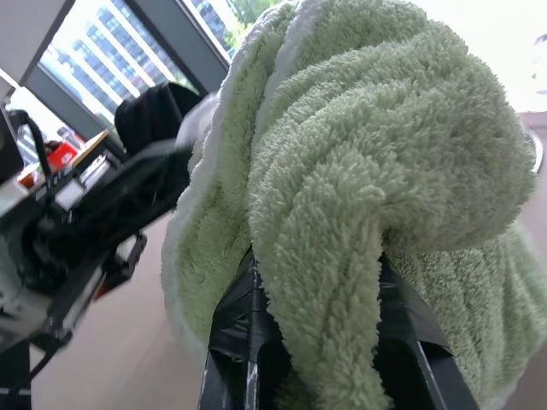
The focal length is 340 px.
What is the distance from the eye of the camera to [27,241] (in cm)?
14.0

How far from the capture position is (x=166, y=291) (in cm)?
10.3

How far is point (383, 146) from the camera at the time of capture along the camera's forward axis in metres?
0.058

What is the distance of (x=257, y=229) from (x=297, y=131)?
2.1 centimetres

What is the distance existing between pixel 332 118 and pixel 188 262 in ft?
0.197

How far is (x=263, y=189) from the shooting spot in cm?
6.3

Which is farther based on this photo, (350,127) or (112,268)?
(112,268)

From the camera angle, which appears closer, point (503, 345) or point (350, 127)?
point (350, 127)

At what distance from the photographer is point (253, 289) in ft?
0.197

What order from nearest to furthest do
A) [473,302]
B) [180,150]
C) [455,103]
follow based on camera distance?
[455,103] → [473,302] → [180,150]

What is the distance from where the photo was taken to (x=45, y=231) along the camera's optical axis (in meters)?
0.141

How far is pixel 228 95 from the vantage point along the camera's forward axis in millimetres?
88

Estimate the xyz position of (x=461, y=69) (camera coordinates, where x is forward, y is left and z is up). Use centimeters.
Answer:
(6.2, -3.6, 2.5)

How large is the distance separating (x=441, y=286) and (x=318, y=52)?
6.4 centimetres

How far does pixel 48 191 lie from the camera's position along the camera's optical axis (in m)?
0.138

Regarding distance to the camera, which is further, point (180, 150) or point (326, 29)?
point (180, 150)

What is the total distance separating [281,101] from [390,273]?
44 millimetres

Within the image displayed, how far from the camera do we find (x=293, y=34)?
0.082 m

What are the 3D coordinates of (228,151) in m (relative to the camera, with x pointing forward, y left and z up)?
(0.090, 0.010, 0.014)

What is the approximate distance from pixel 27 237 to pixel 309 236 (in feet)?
0.448

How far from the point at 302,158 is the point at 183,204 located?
5.2 centimetres

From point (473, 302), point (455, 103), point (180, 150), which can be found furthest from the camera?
point (180, 150)

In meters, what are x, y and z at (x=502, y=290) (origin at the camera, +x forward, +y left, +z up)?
(0.089, -0.062, -0.023)
